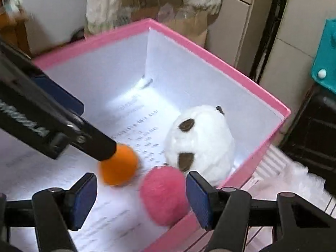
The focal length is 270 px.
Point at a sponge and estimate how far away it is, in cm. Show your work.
Pixel: (118, 165)
Edges: (104, 183), (134, 151)
Size in pixels = sqrt((134 - 104)**2 + (183 - 151)**2) = 44 px
Physical size ~ 4.5 cm
Depth = focal length * physical size / size in pixels = 270 * 4.5 / 44 = 27.6 cm
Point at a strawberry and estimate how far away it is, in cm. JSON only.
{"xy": [164, 201], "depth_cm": 23.4}
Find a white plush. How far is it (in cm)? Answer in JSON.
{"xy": [200, 145], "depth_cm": 25.1}
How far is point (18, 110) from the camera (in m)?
0.110
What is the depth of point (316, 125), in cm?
66.3
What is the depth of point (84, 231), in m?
0.240
